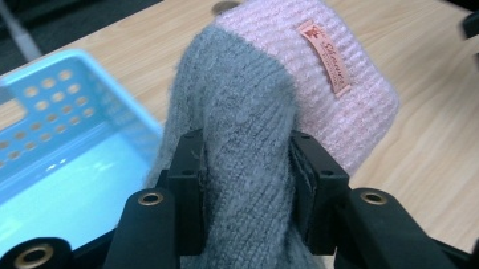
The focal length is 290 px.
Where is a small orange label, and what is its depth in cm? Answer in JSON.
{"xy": [311, 29], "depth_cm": 10.2}
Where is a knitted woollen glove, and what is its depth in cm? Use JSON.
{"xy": [254, 92], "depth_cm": 8.9}
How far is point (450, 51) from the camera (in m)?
0.38
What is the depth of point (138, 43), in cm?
38.9
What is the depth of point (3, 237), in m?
0.24
